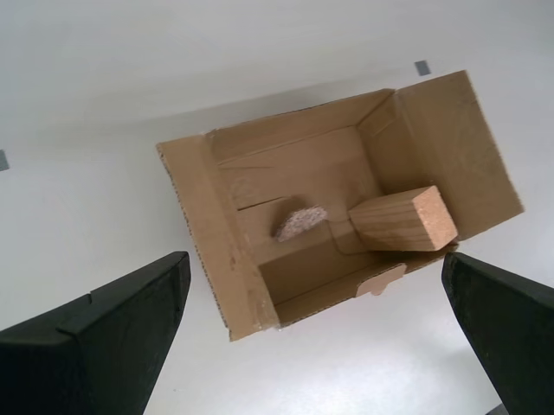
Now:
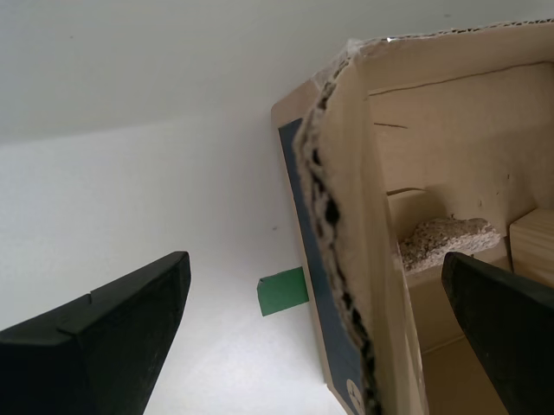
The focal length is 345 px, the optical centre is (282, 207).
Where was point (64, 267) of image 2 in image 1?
[103, 252]
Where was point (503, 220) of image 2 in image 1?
[344, 209]
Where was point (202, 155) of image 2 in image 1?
[168, 192]
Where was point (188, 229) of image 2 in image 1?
[163, 229]
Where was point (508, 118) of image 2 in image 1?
[334, 155]
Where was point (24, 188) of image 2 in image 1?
[85, 216]
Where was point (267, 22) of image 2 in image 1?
[194, 129]
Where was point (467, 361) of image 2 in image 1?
[330, 287]
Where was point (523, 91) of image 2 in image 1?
[340, 140]
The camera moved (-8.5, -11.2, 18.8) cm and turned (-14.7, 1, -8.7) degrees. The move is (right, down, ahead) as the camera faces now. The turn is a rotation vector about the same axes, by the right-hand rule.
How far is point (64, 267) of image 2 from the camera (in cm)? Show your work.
Match in image 1: (103, 252)
Lens distortion: small
Without the rotation = (103, 252) rotated by (14.7, -1, 8.7) degrees = (95, 135)
Parallax in y = 135 - 267 = -132 px
Pixels from centre = 135 - 207 = -72 px
Depth = (focal length · move down - pixels from centre · move ahead) / parallax = (345 · (-11.2) - (-72) · 18.8) / (-132) = (-3864 - (-1353.6)) / (-132) = -2510.4 / (-132) = 19.0 cm
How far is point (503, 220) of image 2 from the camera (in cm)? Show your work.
Match in image 1: (344, 209)
Lens distortion: small
Without the rotation = (344, 209) rotated by (14.7, -1, 8.7) degrees = (345, 128)
Parallax in x = 345 - 503 = -158 px
Pixels from centre = 345 - 282 = 63 px
Depth = (focal length · move right - pixels from centre · move ahead) / parallax = (345 · (-8.5) - 63 · 18.8) / (-158) = (-2932.5 - 1184.4) / (-158) = -4116.9 / (-158) = 26.1 cm
